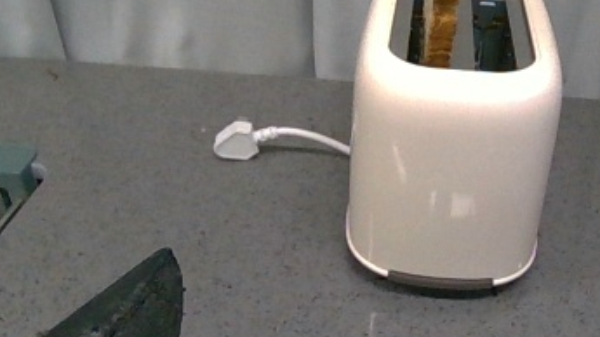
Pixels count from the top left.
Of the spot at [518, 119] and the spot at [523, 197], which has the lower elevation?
spot at [523, 197]
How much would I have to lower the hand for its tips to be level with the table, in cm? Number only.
27.9
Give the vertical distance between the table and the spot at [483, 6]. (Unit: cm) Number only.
15.2
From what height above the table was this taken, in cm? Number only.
35.0
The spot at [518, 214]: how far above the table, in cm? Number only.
7.2
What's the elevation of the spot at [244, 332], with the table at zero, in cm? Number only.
0.0
